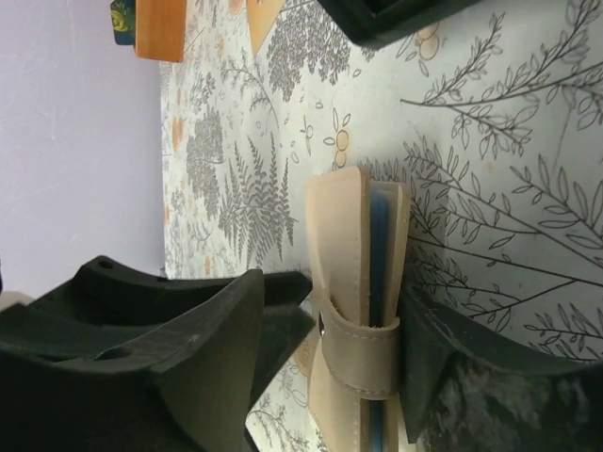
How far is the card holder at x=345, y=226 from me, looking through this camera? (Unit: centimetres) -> 13.0 centimetres.
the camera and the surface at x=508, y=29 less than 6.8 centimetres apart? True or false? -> False.
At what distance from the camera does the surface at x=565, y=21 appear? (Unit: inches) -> 3.5 inches.
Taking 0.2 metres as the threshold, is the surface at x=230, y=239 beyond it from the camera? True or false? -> True.
